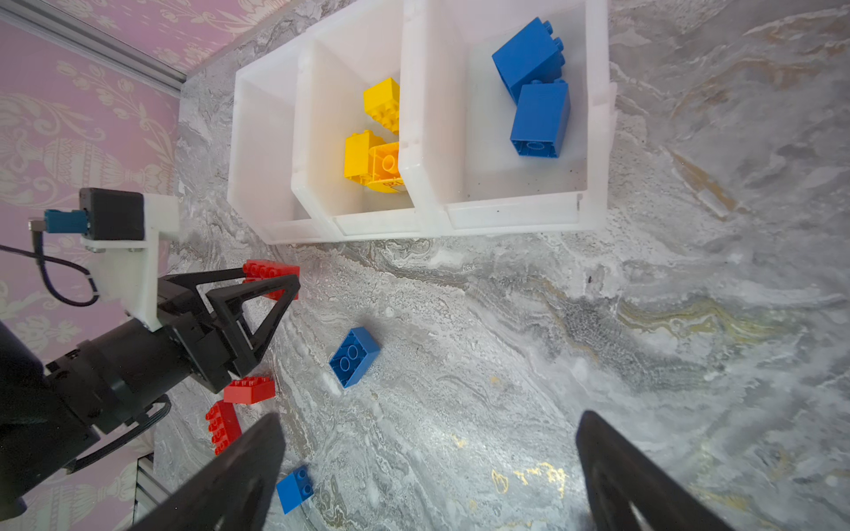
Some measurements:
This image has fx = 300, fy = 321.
### Forward distance along the tool axis, fingertips to the small blue brick at (296, 485)?
A. 283 mm
B. 133 mm
B

### Left of the end effector or right of it, where's the yellow lego at (361, 142)?
A. right
B. left
B

### how much do i slide the jaws over and up or down so they're lined up on the small blue brick at (296, 485)
A. right by 146 mm, up by 278 mm
B. left by 146 mm, up by 278 mm
C. right by 146 mm, down by 278 mm
D. left by 146 mm, down by 278 mm
D

### How far is the yellow lego at (361, 142) displaced vertically from the end effector's aim, in the end effector frame?
A. down by 51 mm
B. up by 51 mm
B

### How much farther forward along the gripper's axis is the yellow lego at (361, 142) than the fingertips?
A. 250 mm
B. 419 mm
C. 149 mm
A

